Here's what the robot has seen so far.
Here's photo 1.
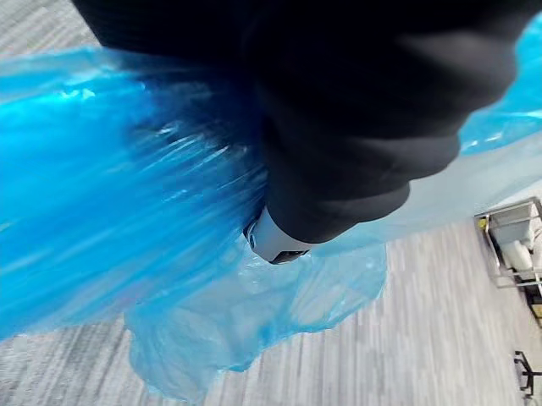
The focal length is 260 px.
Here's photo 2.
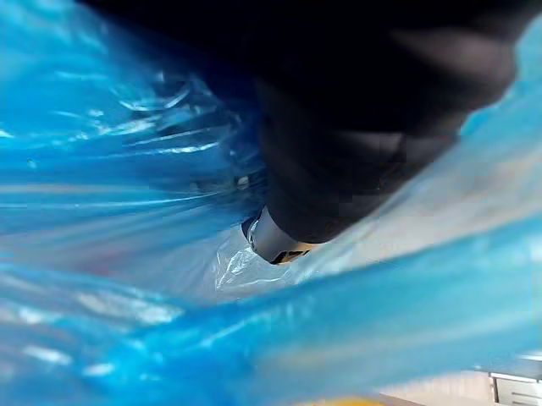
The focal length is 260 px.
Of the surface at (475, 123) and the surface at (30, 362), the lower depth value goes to the surface at (30, 362).
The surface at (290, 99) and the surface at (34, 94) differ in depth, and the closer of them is the surface at (290, 99).
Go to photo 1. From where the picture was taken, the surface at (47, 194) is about 4 inches away.
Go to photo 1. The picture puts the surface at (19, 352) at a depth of 15 inches.
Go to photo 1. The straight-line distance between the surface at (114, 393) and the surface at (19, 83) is 22 inches.
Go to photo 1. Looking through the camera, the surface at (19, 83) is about 3 inches away.
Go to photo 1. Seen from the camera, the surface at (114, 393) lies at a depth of 18 inches.
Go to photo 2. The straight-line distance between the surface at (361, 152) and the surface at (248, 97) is 2 inches.
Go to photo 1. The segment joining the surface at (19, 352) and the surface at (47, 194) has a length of 19 inches.
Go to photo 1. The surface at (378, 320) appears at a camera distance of 45 inches.
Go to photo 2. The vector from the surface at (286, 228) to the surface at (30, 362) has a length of 7 inches.
